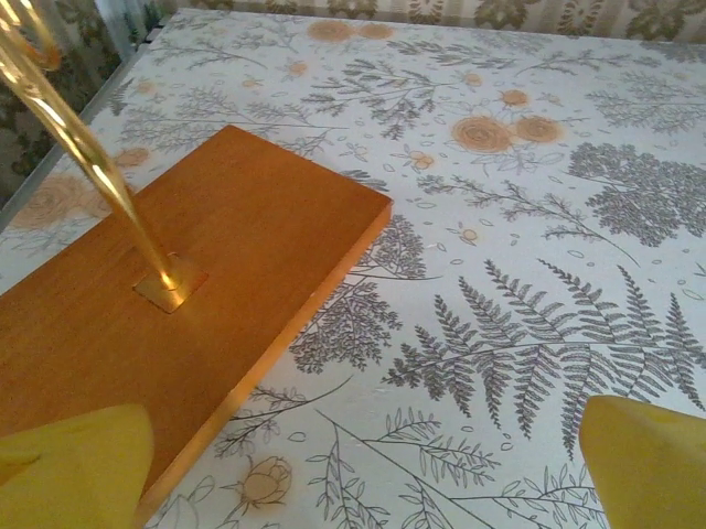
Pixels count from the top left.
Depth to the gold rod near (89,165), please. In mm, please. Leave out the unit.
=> 143
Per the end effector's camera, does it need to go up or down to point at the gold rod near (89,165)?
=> up
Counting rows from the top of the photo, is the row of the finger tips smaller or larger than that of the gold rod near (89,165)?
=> larger
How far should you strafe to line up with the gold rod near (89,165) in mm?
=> 92 to the left
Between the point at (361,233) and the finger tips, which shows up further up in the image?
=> the point at (361,233)
